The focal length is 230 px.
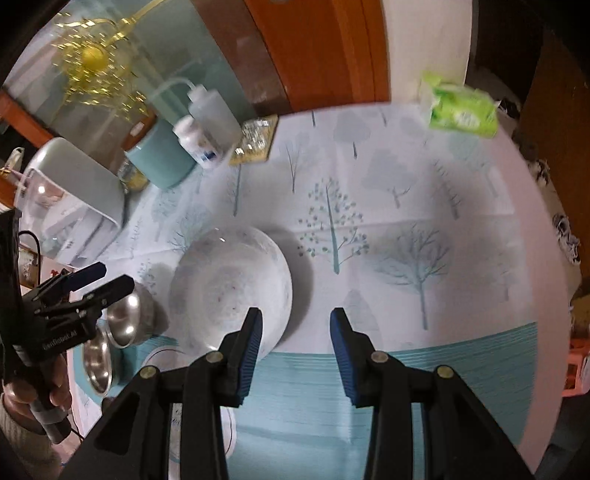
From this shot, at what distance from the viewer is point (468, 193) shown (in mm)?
234

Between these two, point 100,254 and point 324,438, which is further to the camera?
point 100,254

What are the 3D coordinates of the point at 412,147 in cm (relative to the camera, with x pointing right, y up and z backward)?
(17.2, 14.0, -28.4)

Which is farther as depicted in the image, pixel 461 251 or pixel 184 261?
pixel 184 261

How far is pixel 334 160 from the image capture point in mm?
311

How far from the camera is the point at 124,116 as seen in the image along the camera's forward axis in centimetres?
37.7

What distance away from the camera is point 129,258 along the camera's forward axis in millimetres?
371

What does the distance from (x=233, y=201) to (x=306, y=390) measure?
0.907 ft

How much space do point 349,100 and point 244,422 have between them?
1.730 feet

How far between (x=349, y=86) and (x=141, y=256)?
490mm

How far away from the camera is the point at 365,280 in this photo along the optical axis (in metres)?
0.237

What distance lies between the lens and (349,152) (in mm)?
309

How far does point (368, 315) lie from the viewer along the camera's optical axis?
222 mm

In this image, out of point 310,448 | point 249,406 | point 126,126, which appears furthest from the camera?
point 126,126

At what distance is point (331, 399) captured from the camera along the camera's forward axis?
7.75 inches

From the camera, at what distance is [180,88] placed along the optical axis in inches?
11.55

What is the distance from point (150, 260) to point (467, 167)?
538 millimetres

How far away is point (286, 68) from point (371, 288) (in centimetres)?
37.4

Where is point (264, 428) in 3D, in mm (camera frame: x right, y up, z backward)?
(-37, -221, -198)

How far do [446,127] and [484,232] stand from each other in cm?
18.3

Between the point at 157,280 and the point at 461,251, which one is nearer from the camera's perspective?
the point at 461,251

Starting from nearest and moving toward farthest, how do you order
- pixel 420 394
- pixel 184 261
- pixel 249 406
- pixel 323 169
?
pixel 420 394 < pixel 249 406 < pixel 184 261 < pixel 323 169

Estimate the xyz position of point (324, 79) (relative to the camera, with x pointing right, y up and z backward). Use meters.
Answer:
(0.051, 0.283, -0.325)
